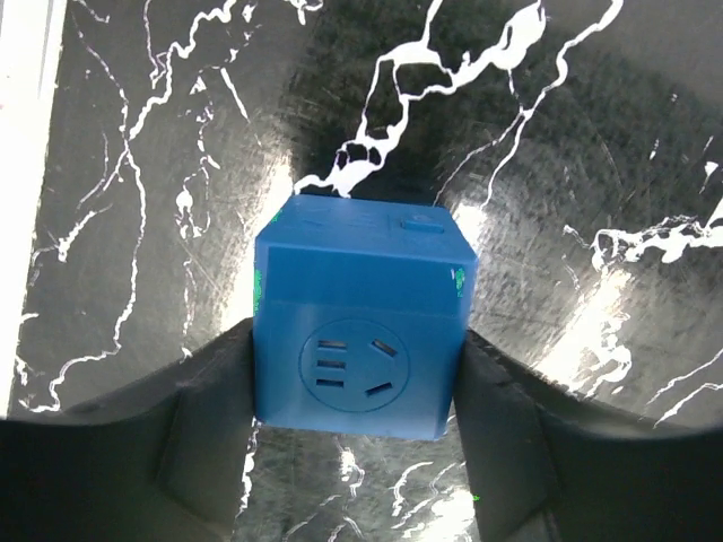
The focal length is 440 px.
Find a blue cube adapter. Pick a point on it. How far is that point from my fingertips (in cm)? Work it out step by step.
Where the fingertips would meet: pixel (357, 332), depth ≈ 14.9 cm
Blue cube adapter: pixel (365, 282), depth ≈ 11.4 cm
Ahead = object depth - fingertip depth = 11.4 - 14.9 = -3.5 cm
Right of the fingertips ≈ 0.2 cm
Down from the fingertips ≈ -1.7 cm
Distance = √(ahead² + right² + down²) = √((-3.5)² + 0.2² + (-1.7)²) = 3.9 cm
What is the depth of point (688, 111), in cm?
15.1
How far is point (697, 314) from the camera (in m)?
0.179
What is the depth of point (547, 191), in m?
0.163
